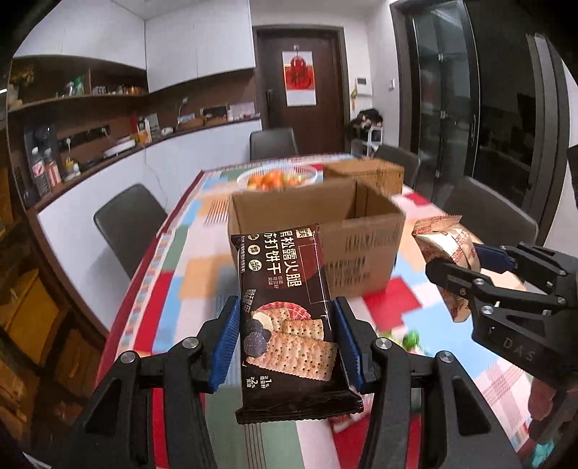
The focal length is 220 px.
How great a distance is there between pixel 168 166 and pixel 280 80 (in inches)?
58.13

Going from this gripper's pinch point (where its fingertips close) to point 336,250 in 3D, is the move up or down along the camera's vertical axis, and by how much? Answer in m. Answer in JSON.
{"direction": "up", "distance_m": 0.028}

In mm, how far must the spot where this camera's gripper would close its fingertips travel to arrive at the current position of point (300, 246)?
36

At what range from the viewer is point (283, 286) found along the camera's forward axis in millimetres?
121

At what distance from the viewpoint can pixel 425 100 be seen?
129.9 cm

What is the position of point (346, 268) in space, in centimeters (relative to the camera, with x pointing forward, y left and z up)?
(29.3, -8.1, -3.1)

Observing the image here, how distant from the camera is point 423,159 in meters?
1.61

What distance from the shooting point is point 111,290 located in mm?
846

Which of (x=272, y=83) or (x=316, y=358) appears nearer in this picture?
(x=316, y=358)

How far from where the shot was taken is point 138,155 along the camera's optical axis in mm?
1197

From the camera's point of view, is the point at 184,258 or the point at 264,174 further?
the point at 264,174

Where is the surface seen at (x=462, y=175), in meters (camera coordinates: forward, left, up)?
(1.196, -1.293, 0.514)

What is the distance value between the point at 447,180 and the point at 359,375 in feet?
6.25

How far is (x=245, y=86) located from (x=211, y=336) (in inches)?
93.02

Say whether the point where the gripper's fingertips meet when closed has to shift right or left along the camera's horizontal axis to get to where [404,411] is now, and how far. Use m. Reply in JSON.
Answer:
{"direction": "right", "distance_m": 0.033}

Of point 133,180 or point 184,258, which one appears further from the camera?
point 133,180

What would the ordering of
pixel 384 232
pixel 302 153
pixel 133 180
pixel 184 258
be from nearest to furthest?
pixel 384 232, pixel 184 258, pixel 133 180, pixel 302 153

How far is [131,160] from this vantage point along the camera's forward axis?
1107 mm

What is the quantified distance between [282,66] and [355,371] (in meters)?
2.65

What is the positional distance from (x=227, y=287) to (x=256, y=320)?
303mm

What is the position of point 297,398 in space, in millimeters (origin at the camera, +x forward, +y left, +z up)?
(85, -5, -71)

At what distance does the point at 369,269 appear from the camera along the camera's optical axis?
0.31m

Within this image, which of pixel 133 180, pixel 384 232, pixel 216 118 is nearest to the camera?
pixel 384 232

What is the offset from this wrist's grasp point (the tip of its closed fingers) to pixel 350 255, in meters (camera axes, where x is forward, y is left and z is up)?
(0.150, -0.084, 0.022)

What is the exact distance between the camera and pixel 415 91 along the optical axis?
1.34 m

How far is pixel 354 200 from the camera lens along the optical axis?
15.71 inches

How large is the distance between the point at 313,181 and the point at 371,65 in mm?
2273
